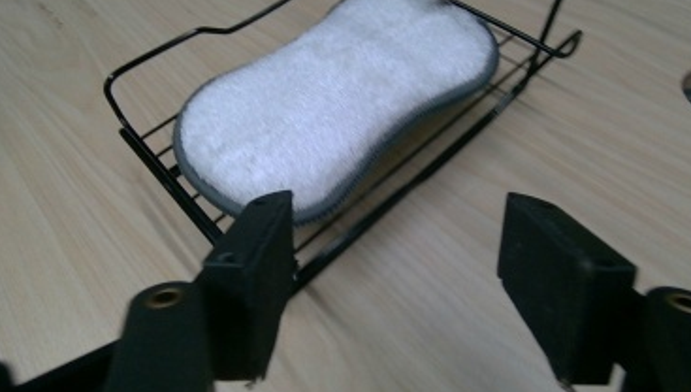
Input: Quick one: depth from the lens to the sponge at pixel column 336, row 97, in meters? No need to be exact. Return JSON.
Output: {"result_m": 0.18}
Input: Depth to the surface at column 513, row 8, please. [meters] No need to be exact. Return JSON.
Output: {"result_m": 0.29}
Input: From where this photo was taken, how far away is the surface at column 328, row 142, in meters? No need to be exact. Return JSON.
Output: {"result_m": 0.17}
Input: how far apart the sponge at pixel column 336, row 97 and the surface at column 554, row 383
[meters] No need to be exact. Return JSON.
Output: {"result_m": 0.15}
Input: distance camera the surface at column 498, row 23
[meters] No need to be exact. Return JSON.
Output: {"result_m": 0.23}
